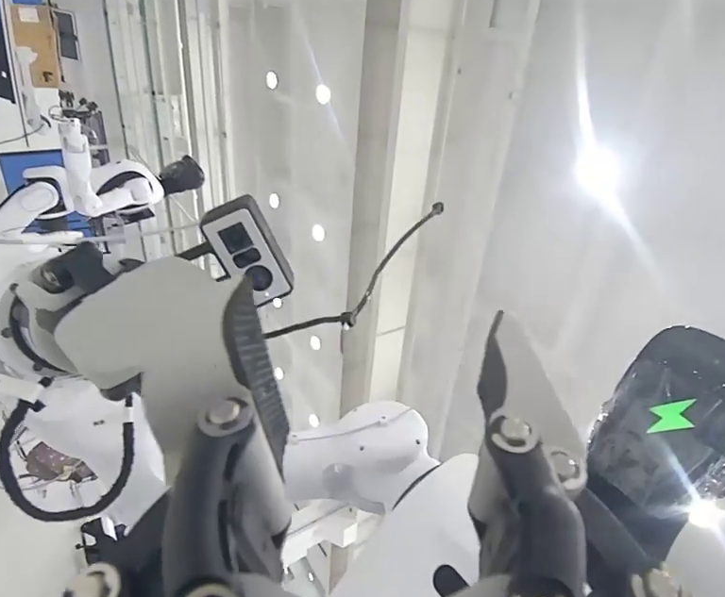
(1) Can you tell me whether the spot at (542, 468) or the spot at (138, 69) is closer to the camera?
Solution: The spot at (542, 468).
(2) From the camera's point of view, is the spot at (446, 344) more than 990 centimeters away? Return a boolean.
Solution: False
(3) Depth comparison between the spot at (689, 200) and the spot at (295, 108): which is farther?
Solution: The spot at (295, 108).
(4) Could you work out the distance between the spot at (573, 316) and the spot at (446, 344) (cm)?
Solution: 172 centimeters.
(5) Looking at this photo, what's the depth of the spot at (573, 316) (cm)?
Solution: 428 centimeters.
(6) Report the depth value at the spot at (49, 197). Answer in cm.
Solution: 216 centimeters.
